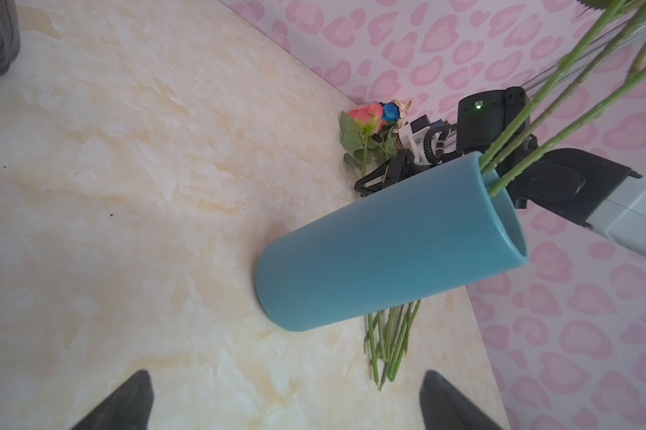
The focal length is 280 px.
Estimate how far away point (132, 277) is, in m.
0.23
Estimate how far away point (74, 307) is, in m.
0.20
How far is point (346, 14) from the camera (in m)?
0.51
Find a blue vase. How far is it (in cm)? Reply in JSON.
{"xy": [425, 237], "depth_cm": 17.5}
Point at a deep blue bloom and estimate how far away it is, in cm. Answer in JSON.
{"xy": [389, 109], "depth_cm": 60.6}
